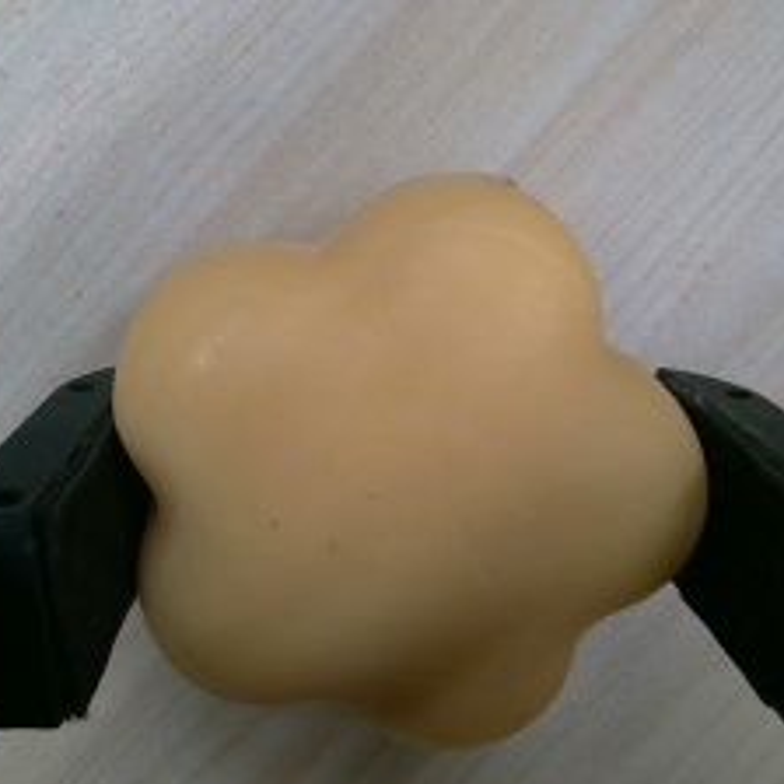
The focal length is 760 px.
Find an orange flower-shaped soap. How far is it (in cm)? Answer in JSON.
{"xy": [418, 460], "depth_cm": 7.2}
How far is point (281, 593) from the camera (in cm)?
7.5
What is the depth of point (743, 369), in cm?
11.8
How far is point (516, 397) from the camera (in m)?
0.072
